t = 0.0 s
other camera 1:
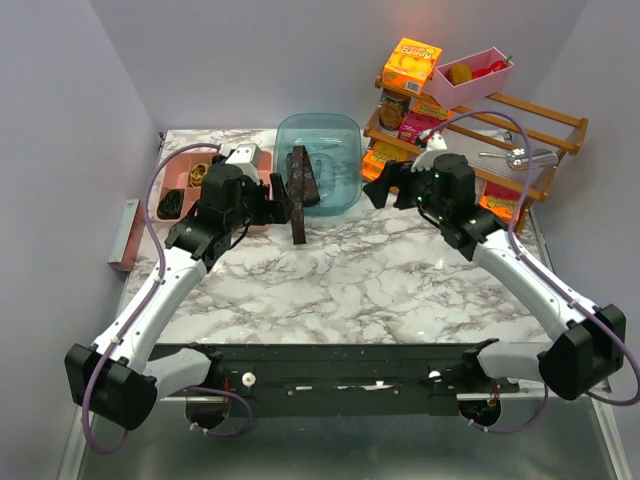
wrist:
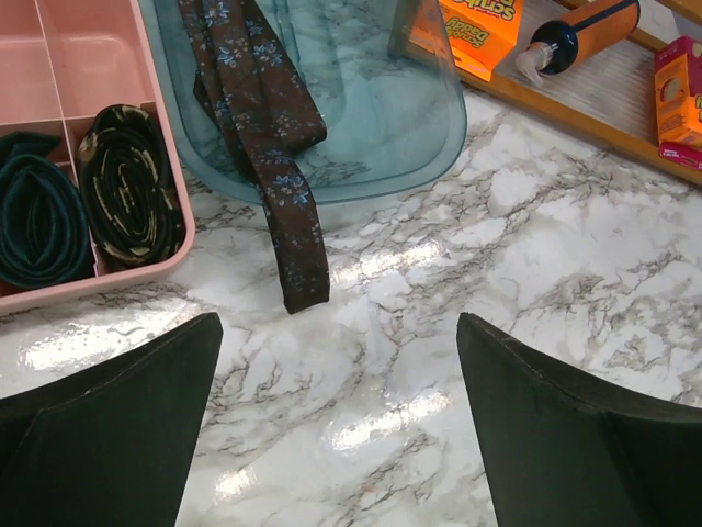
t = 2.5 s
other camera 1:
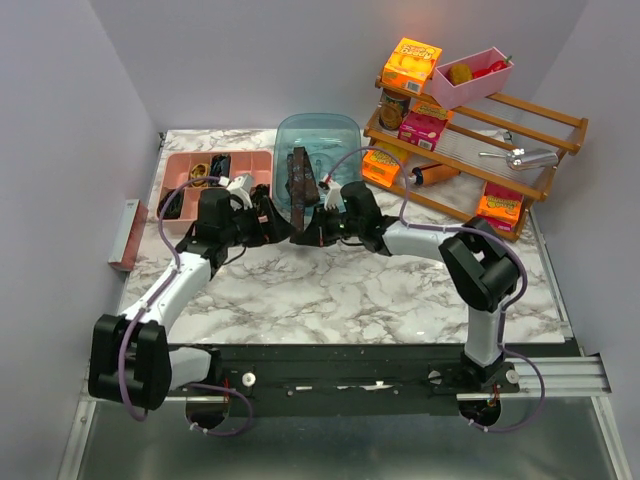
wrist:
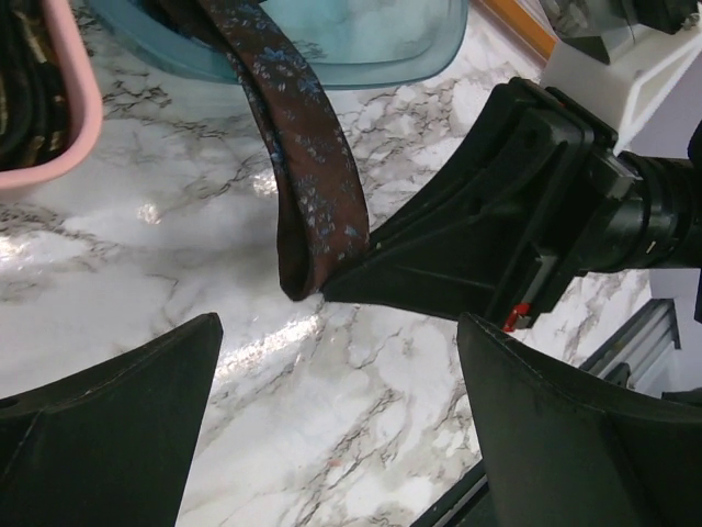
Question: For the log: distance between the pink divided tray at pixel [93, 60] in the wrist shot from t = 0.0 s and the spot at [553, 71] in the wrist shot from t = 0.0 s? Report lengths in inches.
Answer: 18.3

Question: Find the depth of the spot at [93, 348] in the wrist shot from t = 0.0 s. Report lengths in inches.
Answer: 12.9

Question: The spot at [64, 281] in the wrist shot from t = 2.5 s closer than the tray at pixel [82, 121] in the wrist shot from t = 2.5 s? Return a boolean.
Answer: False

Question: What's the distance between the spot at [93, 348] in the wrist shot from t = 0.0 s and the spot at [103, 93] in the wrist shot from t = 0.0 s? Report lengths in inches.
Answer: 8.3

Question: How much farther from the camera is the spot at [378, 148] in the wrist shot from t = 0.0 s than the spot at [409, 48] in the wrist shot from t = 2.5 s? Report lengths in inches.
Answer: 2.7

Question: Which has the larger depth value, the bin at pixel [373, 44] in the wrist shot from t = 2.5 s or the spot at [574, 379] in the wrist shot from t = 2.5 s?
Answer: bin at pixel [373, 44] in the wrist shot from t = 2.5 s

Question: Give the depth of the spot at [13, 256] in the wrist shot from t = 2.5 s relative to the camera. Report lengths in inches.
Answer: 7.9

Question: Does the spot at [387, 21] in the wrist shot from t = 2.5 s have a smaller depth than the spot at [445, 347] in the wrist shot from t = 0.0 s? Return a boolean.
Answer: True

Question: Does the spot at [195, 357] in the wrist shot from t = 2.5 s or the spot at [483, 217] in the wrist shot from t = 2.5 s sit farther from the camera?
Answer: spot at [483, 217] in the wrist shot from t = 2.5 s

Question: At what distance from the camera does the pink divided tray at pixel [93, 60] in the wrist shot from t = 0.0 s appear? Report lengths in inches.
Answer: 14.2

